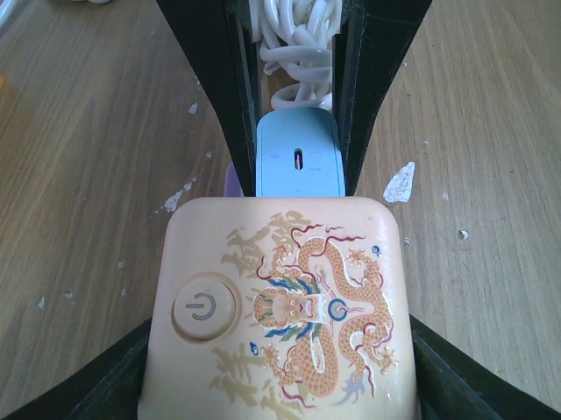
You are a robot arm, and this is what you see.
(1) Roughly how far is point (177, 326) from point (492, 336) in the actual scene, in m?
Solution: 0.142 m.
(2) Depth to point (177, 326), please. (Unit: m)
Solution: 0.071 m.
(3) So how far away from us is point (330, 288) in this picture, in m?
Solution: 0.072 m.
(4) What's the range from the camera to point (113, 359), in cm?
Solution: 6.8 cm.
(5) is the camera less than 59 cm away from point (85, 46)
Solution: Yes.
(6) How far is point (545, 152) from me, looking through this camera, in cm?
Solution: 18.5 cm.
